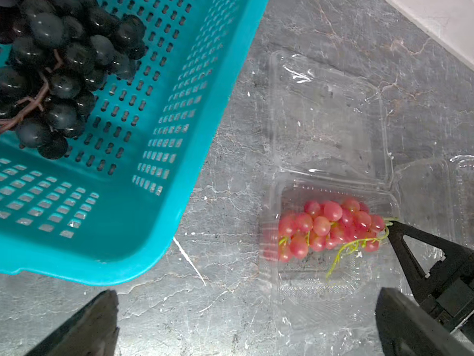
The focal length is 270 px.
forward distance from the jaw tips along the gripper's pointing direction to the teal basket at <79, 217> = 7.5 centimetres
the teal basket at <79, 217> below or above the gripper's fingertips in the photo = above
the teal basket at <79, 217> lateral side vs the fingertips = left
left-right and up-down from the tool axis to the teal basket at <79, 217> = 10.9 centimetres left and 2.1 centimetres down
